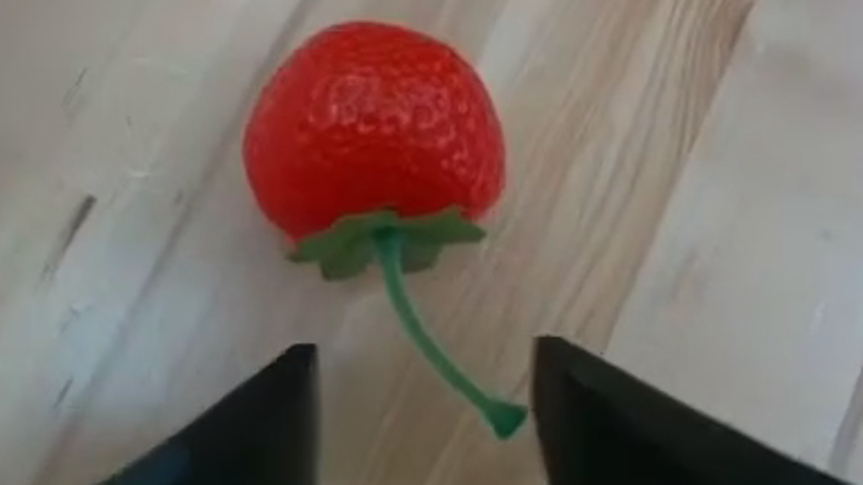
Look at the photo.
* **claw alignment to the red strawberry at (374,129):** 0.008 metres to the left, 0.035 metres up
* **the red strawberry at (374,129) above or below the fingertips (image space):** above
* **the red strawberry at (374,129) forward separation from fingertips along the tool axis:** 0.006 metres
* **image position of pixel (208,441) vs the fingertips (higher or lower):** lower
